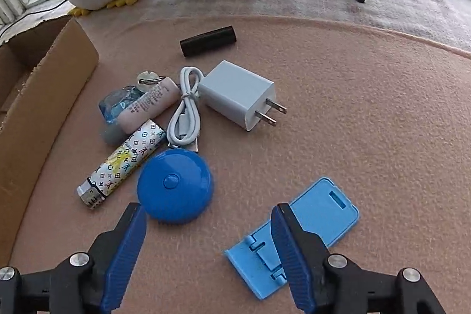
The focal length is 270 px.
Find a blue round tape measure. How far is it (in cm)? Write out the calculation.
Location: (176, 181)
Opposite edges: (139, 177), (212, 195)
Apparent size = sqrt((212 - 139)^2 + (195 - 177)^2) = 75 px
True size: about 4.9 cm
Depth = focal length * true size / apparent size = 270 * 4.9 / 75 = 17.6 cm
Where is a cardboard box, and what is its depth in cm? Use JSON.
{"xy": [18, 102], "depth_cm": 17.4}
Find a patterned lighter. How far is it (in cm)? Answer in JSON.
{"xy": [150, 134], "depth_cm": 19.3}
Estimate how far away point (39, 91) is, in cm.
19.6
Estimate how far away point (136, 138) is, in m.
0.193
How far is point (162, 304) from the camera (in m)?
0.137
